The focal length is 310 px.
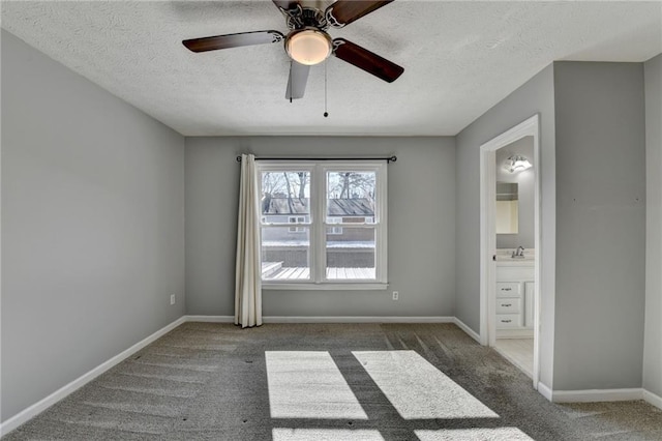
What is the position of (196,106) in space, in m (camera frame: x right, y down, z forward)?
(-1.32, -1.12, 3.02)

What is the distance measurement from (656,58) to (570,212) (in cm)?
123

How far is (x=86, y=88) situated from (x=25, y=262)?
4.67 feet

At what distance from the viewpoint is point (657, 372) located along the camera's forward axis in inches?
85.6

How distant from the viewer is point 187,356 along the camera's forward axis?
3.02 meters

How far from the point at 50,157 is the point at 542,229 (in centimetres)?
363

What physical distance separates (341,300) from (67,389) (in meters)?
2.75

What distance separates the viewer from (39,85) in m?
2.10

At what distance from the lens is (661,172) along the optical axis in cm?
214

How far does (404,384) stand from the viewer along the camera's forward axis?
2.49 metres

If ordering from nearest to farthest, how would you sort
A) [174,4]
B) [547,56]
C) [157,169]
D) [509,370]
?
1. [174,4]
2. [547,56]
3. [509,370]
4. [157,169]

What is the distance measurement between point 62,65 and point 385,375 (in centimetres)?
348

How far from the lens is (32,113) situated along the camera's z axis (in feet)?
6.73

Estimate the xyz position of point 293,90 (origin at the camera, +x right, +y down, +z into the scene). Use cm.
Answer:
(-27, -91, 217)

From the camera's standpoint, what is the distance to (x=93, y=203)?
8.39 feet

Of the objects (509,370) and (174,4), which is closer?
(174,4)

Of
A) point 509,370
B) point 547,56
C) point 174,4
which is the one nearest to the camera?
point 174,4

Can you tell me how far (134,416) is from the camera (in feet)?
6.87

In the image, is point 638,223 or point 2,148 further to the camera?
point 638,223

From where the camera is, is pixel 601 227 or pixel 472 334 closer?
pixel 601 227

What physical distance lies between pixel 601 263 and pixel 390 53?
7.02ft

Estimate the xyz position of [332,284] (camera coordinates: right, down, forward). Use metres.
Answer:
(0.02, 0.83, 4.04)

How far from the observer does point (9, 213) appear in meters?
1.91
